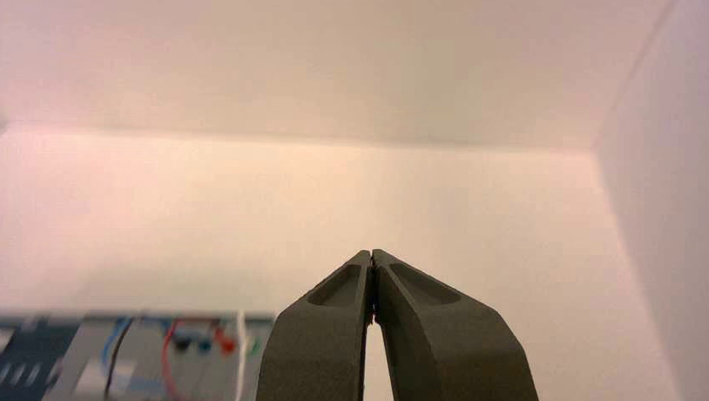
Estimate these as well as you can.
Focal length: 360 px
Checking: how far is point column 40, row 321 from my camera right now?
0.358 meters
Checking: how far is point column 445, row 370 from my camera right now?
0.069 meters
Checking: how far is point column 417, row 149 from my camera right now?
0.598 meters
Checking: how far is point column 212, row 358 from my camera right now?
0.326 meters
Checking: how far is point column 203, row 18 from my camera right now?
0.486 meters
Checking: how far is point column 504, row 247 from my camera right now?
0.475 meters
